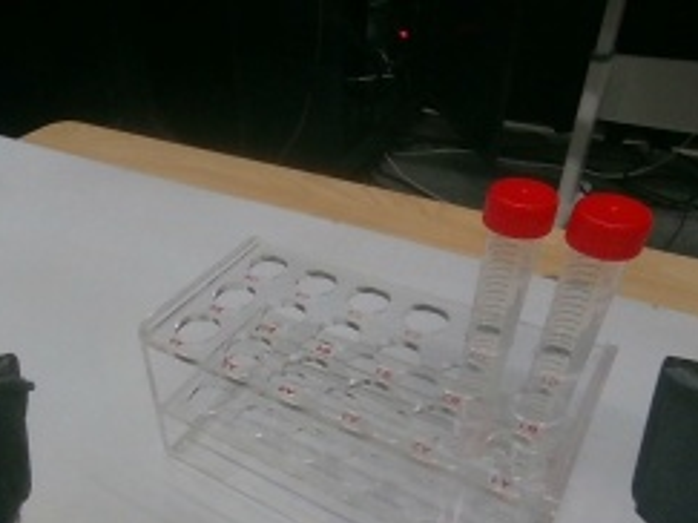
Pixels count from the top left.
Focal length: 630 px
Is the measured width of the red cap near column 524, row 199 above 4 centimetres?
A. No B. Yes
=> A
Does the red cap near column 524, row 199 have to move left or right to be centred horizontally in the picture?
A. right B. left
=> B
